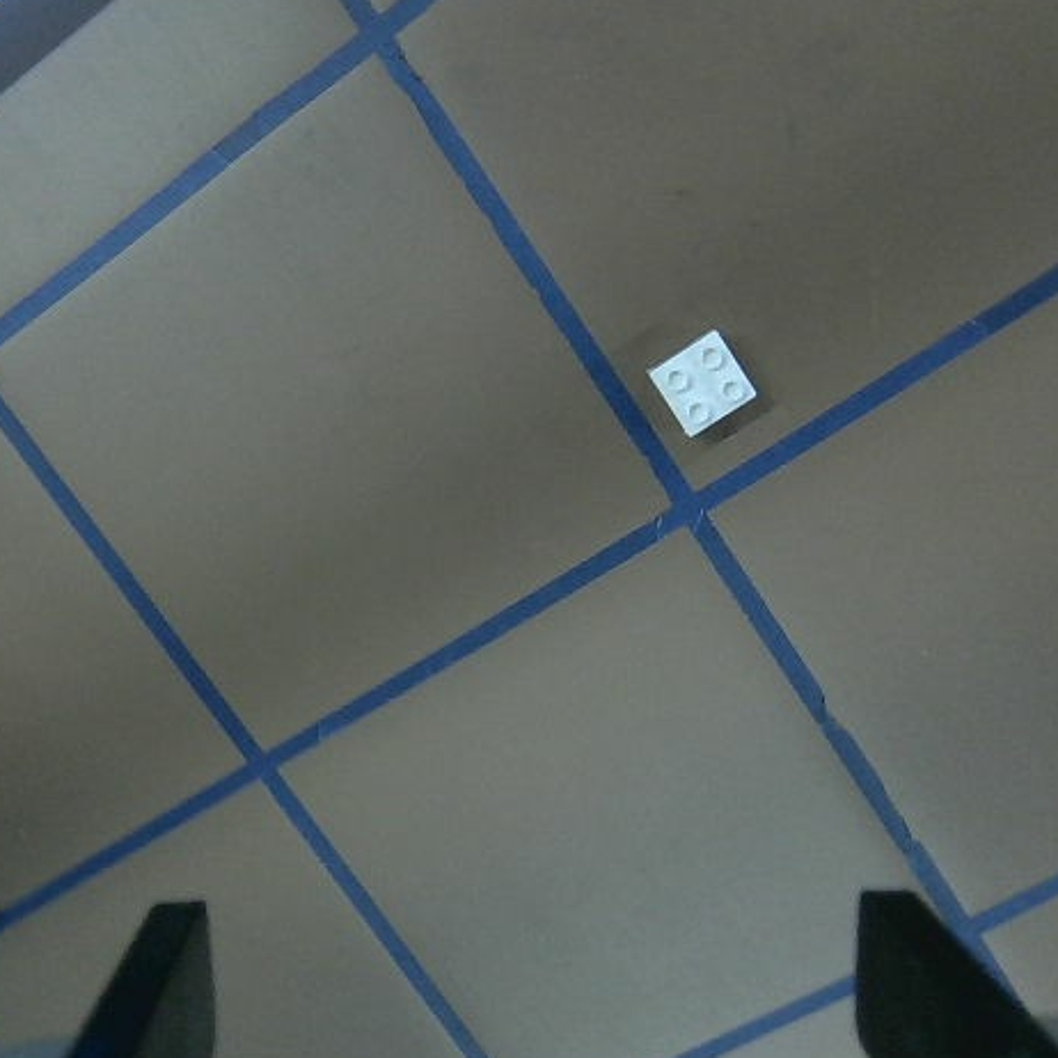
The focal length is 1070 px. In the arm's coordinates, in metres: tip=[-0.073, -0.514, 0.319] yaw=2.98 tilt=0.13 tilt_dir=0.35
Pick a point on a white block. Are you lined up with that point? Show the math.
White block: at (701, 383)
Spot straight below the gripper: (559, 541)
Gap right in the picture ≈ 0.058 m
Gap up in the picture ≈ 0.069 m
Picture right, in the arm's axes = (cos(yaw), sin(yaw)) = (cos(2.98), sin(2.98)) = (-0.987, 0.161)
Picture up, in the arm's axes = (-sin(yaw), cos(yaw)) = (-0.161, -0.987)
Move = gap right · picture right + gap up · picture up = 0.058 · (-0.987, 0.161) + 0.069 · (-0.161, -0.987) = (-0.068, -0.059) m
Goal = tip + move = (-0.073, -0.514) + (-0.068, -0.059) = (-0.141, -0.573) m
Distance to move = √((-0.068)² + (-0.059)²) = 0.090 m
Lined up (within 0.02 m)? 0.090 ≥ 0.02, so no
